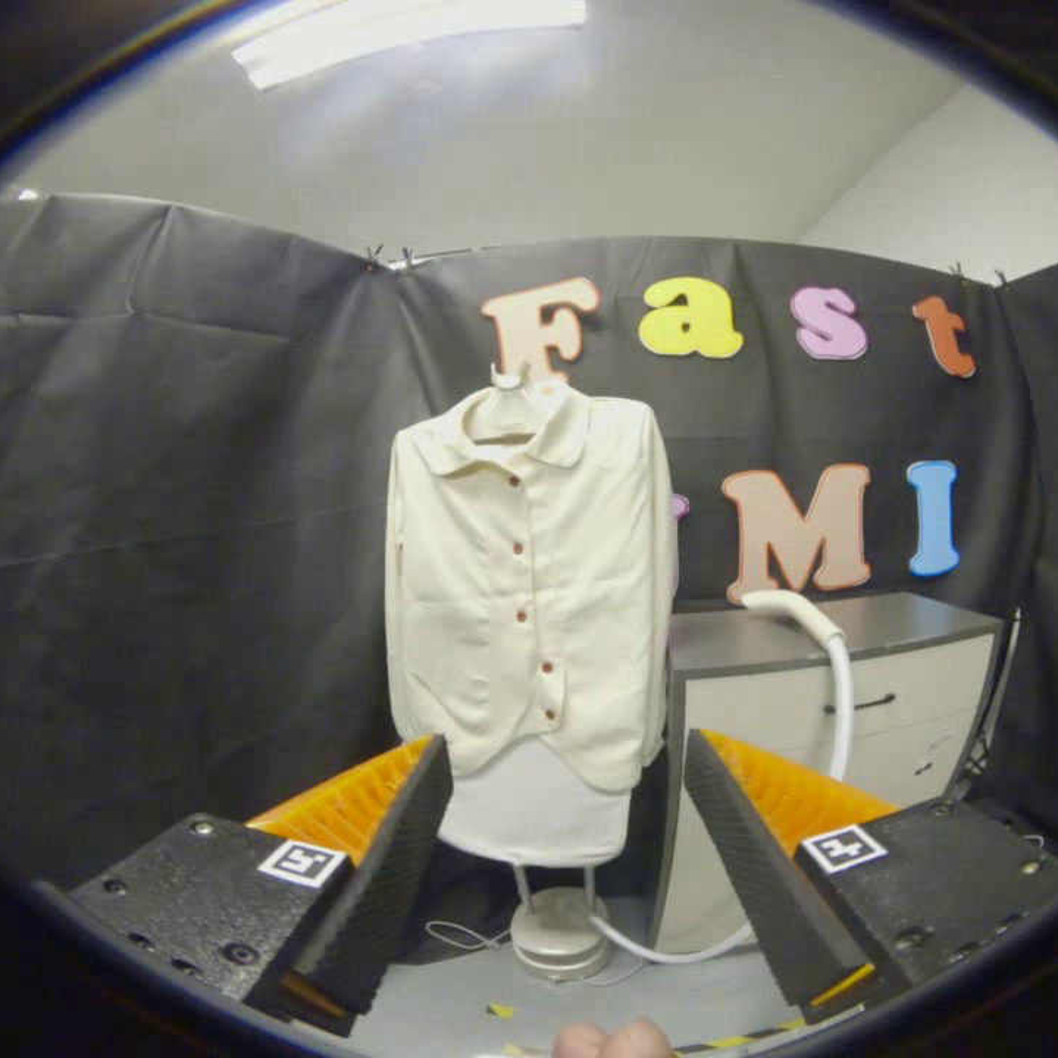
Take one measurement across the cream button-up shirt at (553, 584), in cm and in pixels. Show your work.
Physical span ≈ 42.6 cm
Opposite edges: (385, 576), (673, 591)
Apparent span = √((673 − 385)² + (591 − 576)²) = 288 px
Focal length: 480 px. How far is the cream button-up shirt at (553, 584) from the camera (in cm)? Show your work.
Depth = focal length × physical span / apparent span = 480 × 42.6 / 288 = 71.0 cm
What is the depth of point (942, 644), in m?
0.533
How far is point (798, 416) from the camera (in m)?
0.944
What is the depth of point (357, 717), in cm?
84.3
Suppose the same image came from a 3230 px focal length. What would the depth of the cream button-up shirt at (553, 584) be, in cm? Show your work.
Depth = focal length × physical span / apparent span = 3230 × 42.6 / 288 = 477.8 cm
